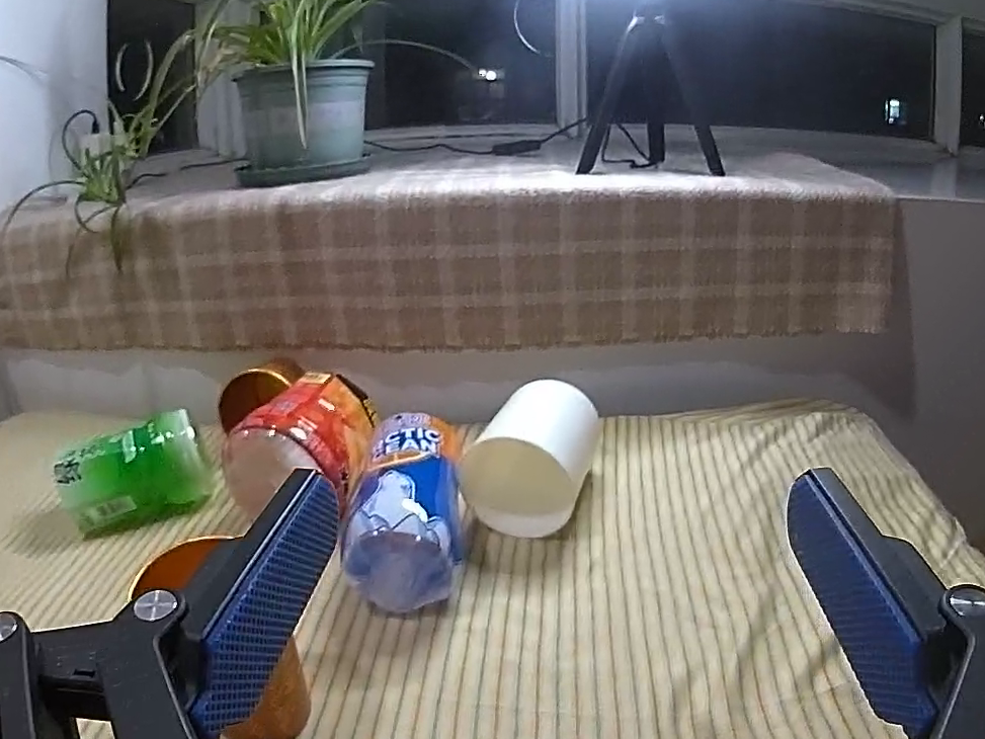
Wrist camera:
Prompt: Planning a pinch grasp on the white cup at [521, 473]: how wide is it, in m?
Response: That'd be about 0.067 meters.

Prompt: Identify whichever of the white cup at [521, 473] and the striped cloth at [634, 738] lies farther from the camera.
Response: The white cup is farther.

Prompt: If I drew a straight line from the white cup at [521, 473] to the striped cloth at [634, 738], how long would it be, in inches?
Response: ~6.6 inches

